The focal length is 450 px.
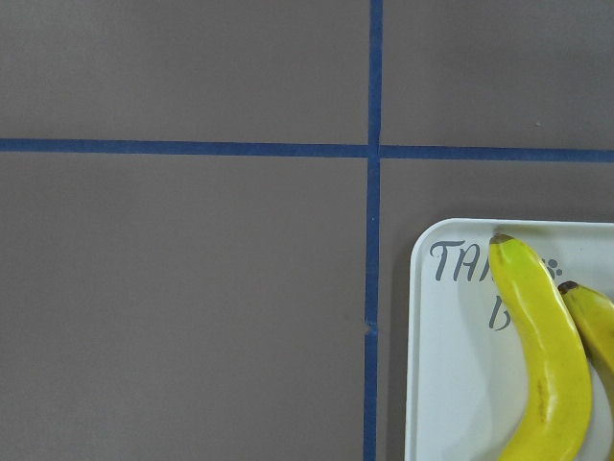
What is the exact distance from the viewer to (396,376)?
1.136ft

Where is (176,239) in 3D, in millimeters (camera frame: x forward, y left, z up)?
(342, 101, -5)

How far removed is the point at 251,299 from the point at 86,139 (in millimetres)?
175

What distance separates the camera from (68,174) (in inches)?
13.41

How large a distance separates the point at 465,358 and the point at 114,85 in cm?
34.2

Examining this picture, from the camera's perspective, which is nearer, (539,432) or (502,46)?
(539,432)

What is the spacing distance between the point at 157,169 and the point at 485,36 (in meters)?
0.273

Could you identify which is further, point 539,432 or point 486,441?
point 486,441

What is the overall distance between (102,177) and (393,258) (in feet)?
0.762

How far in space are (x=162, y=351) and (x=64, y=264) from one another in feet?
0.329

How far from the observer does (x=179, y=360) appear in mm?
343

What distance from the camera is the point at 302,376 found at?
0.345 metres

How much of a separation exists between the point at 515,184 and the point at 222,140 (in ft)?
0.755

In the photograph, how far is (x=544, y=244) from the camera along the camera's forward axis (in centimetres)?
34.8

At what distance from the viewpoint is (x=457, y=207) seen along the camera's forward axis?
1.136 feet

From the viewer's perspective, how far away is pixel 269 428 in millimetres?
345

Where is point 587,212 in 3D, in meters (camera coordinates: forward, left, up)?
(0.349, -0.220, 0.016)

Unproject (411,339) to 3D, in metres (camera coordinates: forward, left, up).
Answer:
(0.340, -0.079, -0.081)

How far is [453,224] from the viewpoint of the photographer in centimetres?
34.0

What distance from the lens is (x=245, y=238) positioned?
13.52 inches
